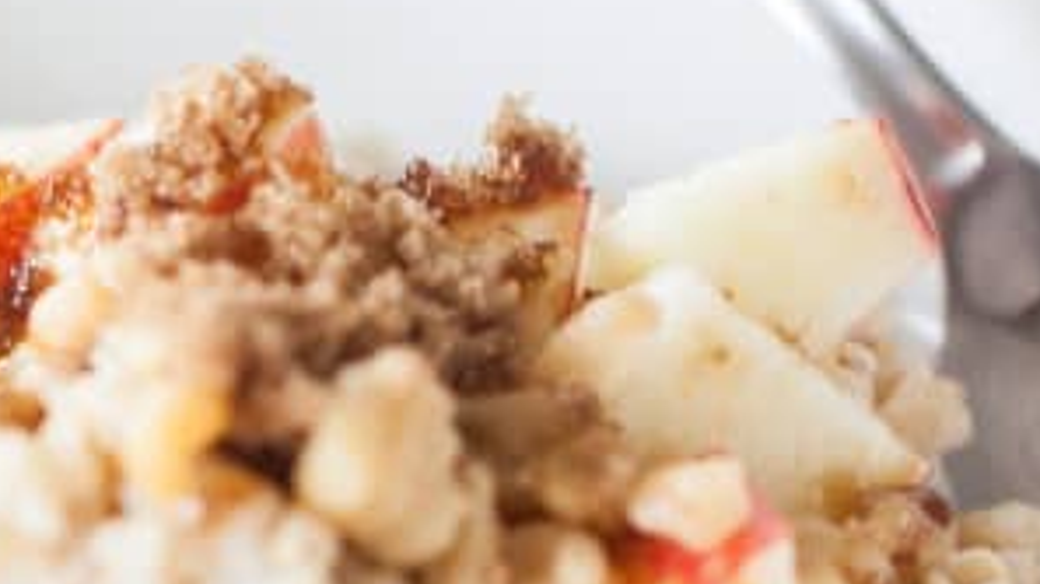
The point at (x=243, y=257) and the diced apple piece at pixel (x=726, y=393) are 2.6 cm apart.
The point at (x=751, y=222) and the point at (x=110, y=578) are 5.5 cm apart.
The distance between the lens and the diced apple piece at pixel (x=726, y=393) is 29.7 cm.
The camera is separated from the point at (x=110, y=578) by 27.6 cm.
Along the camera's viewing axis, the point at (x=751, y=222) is 31.5 cm out.
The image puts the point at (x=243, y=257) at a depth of 29.2 cm.
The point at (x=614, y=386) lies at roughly 29.6 cm from the camera.
